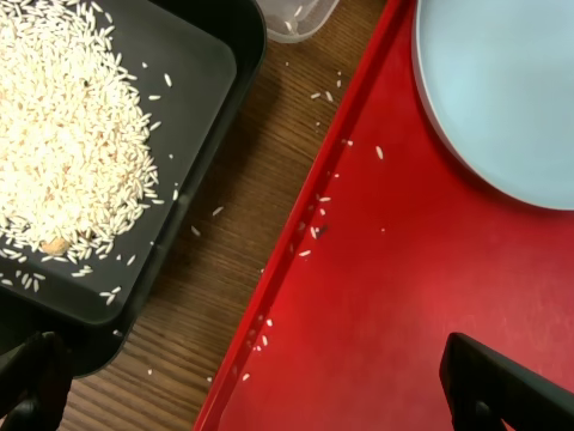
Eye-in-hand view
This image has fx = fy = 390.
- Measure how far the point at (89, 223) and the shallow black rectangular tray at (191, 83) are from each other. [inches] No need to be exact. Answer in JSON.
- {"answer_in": 4}
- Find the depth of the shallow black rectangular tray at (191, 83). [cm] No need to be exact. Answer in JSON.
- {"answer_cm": 20}
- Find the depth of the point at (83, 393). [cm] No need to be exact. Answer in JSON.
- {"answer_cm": 20}
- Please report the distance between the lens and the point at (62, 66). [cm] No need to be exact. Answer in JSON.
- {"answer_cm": 19}
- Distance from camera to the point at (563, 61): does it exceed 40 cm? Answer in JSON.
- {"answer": false}
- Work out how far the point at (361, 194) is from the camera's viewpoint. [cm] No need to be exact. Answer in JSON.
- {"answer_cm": 22}
